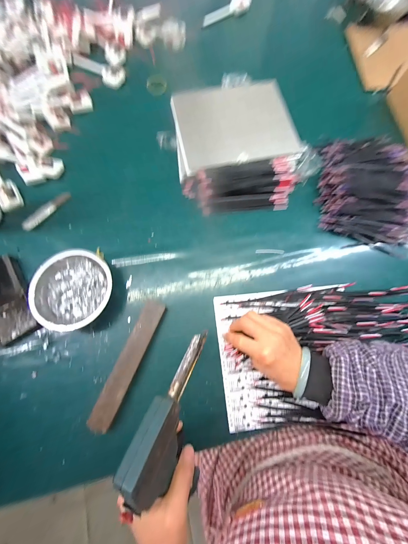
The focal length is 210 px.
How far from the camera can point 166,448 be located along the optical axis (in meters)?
0.218

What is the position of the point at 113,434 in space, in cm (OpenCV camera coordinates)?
(-13.5, 24.3, 30.8)

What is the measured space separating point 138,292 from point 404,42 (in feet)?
3.082

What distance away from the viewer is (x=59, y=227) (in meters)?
0.405

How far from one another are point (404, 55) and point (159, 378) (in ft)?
3.173

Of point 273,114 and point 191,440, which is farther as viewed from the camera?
point 273,114

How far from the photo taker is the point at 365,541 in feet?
0.552

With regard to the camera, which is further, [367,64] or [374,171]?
[367,64]

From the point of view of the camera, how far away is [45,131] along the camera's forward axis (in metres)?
0.448

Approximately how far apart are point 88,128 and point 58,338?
45.2cm

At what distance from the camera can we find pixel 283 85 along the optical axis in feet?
2.298

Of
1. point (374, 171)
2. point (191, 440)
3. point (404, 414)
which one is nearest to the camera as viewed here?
point (404, 414)

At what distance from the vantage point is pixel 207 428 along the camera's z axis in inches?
12.32

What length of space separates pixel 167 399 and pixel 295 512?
166mm

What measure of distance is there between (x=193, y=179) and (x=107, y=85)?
0.353 metres

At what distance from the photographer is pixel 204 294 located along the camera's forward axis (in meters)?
0.372

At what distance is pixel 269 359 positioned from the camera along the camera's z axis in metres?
0.263

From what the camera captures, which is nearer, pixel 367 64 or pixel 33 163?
pixel 33 163

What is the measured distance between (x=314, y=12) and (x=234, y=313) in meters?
0.907

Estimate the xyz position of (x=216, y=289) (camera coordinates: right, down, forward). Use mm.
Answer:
(24, 32, 377)

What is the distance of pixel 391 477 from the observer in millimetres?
312

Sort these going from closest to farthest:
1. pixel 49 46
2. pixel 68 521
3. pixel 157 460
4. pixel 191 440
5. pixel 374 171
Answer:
pixel 157 460 → pixel 191 440 → pixel 374 171 → pixel 49 46 → pixel 68 521

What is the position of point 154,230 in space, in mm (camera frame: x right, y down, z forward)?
(-97, -83, 408)
